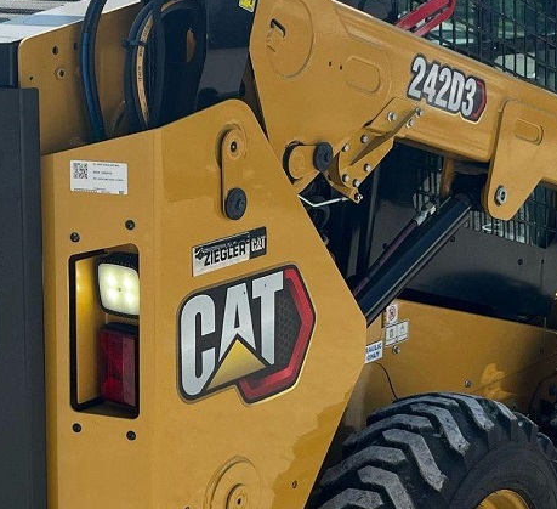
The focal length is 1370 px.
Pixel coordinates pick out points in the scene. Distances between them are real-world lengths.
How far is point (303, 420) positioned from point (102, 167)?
807 millimetres

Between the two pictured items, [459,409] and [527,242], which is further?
[527,242]

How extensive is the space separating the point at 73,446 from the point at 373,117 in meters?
1.09

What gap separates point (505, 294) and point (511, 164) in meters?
0.61

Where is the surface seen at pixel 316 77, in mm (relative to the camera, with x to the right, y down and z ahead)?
(84, -399, 3105)

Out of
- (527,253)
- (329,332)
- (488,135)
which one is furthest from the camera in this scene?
(527,253)

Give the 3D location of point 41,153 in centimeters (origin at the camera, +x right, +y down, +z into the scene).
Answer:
(-47, -20, 272)

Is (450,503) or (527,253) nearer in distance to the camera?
(450,503)

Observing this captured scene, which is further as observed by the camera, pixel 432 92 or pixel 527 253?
pixel 527 253

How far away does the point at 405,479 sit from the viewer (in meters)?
3.16

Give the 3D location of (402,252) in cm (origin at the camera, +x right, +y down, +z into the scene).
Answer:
(32, -1, 362)

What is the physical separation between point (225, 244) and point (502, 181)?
1.25 m

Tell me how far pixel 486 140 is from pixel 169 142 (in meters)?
1.30

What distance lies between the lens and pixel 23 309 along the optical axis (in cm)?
274

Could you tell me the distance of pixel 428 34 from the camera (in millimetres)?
3843

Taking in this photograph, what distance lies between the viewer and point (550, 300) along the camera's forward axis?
4.56 meters

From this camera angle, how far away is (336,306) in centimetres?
318

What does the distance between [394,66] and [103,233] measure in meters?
0.96

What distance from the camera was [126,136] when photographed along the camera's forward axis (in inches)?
105

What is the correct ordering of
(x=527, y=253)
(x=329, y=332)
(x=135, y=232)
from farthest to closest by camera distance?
(x=527, y=253), (x=329, y=332), (x=135, y=232)

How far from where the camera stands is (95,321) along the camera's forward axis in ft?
9.20

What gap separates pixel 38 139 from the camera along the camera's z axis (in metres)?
2.71

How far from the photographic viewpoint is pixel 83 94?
279 centimetres
